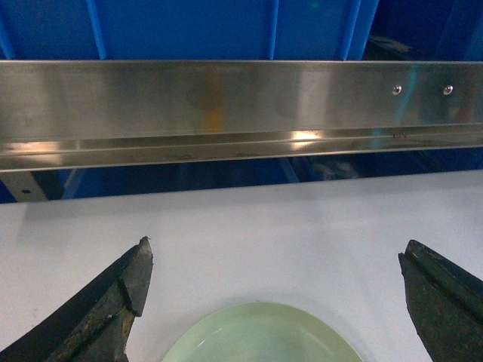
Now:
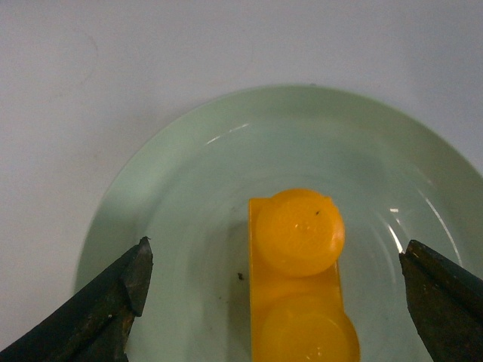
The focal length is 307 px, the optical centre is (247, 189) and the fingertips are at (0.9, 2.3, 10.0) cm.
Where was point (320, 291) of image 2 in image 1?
out of view
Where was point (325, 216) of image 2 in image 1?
out of view
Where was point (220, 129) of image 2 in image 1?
[205, 334]
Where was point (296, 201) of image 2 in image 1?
out of view
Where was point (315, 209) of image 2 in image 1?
out of view
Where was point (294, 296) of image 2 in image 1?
out of view
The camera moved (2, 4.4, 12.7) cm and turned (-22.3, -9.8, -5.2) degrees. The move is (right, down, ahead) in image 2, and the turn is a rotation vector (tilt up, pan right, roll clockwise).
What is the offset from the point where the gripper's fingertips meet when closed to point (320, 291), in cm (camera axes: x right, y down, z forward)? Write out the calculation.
Match in image 1: out of view, so can't triangulate
Depth by eye ≈ 9.0 cm
Right of the camera = (x - centre x) · depth / focal length = (320 - 247) · 9.0 / 307 = 2.1 cm
Down from the camera = (y - centre y) · depth / focal length = (291 - 189) · 9.0 / 307 = 3.0 cm
Offset = (right, down, depth) - fingertips = (2.1, 3.0, 9.0) - (0.9, 2.3, 10.0) = (1.2, 0.7, -1.0) cm
Would closing now pinch that exact spot? yes
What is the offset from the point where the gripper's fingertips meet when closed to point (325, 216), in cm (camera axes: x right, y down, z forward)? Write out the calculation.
Match in image 1: out of view, so can't triangulate
Depth by eye ≈ 9.2 cm
Right of the camera = (x - centre x) · depth / focal length = (325 - 247) · 9.2 / 307 = 2.3 cm
Down from the camera = (y - centre y) · depth / focal length = (216 - 189) · 9.2 / 307 = 0.8 cm
Offset = (right, down, depth) - fingertips = (2.3, 0.8, 9.2) - (0.9, 2.3, 10.0) = (1.4, -1.5, -0.8) cm
Would closing now pinch that exact spot? maybe
